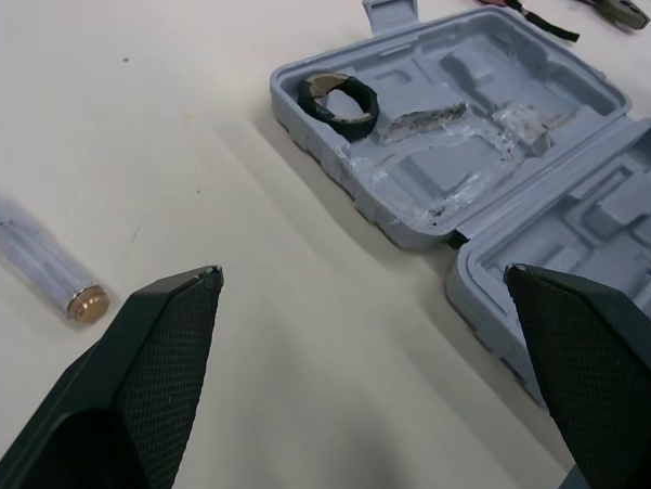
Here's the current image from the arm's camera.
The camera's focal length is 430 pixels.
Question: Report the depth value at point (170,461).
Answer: 7.3 cm.

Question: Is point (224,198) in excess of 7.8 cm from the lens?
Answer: Yes.

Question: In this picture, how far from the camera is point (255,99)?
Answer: 23.0 cm.

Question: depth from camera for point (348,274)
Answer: 17.6 cm.

